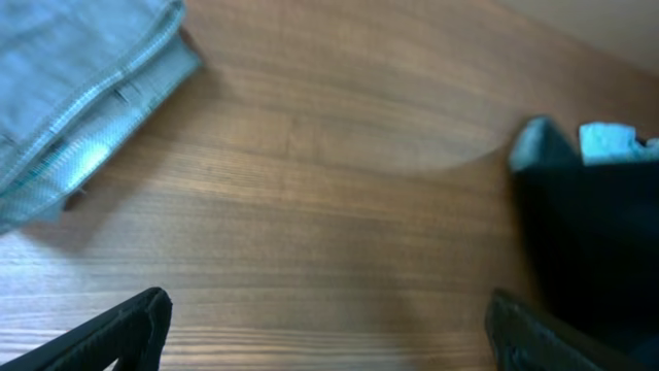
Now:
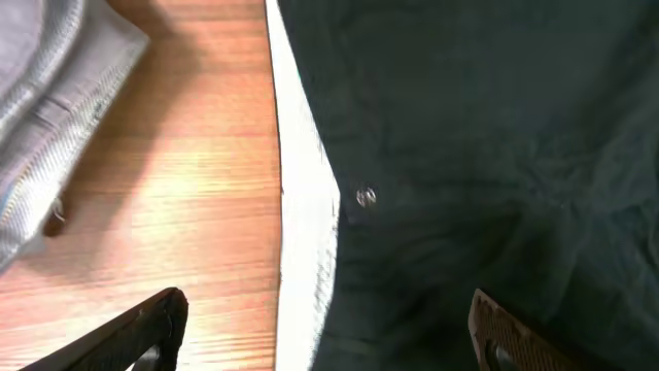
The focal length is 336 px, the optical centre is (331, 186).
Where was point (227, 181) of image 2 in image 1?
[228, 185]
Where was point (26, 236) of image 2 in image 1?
[64, 189]
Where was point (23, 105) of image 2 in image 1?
[113, 80]
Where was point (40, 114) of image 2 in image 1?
[120, 91]
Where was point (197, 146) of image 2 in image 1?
[207, 154]
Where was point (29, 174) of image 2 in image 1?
[92, 135]
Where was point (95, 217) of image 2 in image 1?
[103, 198]
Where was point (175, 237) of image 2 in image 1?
[174, 227]
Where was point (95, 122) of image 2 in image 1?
[148, 109]
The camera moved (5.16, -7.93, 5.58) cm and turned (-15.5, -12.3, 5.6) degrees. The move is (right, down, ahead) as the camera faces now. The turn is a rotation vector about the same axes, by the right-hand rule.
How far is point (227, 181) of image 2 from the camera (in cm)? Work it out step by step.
In image 1: (228, 185)
Lens distortion: small
With the camera's turn undone = (228, 185) rotated by (15.5, 12.3, -5.6) degrees = (297, 100)
Parallax in y = 100 - 181 = -81 px
Pixels from centre = 100 - 186 = -86 px
Depth = (focal length * move down - pixels from centre * move ahead) / parallax = (336 * (-7.93) - (-86) * 5.58) / (-81) = (-2664.48 - (-479.88)) / (-81) = -2184.6 / (-81) = 27.0 cm
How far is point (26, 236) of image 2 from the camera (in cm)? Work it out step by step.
In image 1: (64, 189)
Lens distortion: small
With the camera's turn undone = (64, 189) rotated by (15.5, 12.3, -5.6) degrees = (159, 122)
Parallax in x = 159 - 26 = 133 px
Pixels from centre = 159 - 331 = -172 px
Depth = (focal length * move right - pixels from centre * move ahead) / parallax = (336 * 5.16 - (-172) * 5.58) / 133 = (1733.76 - (-959.76)) / 133 = 2693.52 / 133 = 20.3 cm
